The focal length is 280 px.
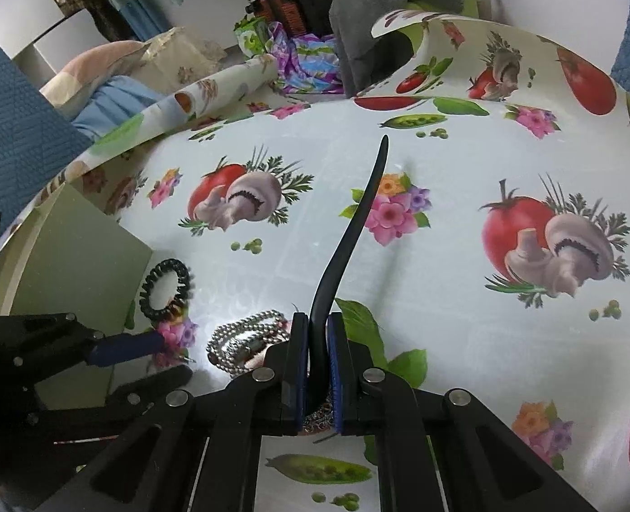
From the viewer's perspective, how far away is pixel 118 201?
32.5 centimetres

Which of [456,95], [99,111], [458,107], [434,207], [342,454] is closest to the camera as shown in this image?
[342,454]

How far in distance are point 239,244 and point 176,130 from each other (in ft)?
1.019

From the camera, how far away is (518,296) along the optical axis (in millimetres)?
126

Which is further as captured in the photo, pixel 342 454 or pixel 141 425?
pixel 342 454

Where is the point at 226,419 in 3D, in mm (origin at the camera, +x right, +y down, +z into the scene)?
(-23, 43, 61)

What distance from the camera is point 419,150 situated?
187mm

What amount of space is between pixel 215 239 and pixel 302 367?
5.83 inches

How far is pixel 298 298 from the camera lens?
16.5 centimetres

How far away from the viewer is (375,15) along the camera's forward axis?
361mm

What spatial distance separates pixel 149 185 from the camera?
0.965ft

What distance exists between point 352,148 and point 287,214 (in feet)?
0.244

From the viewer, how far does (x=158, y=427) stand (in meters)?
0.054

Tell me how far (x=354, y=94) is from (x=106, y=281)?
0.782 m

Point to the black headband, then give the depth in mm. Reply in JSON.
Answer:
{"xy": [352, 227], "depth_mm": 138}

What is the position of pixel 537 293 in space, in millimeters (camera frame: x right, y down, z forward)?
(128, 23, 121)

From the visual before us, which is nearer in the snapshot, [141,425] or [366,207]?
[141,425]

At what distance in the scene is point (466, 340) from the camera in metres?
0.127

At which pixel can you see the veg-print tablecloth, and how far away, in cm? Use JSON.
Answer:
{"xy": [451, 308], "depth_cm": 13.8}
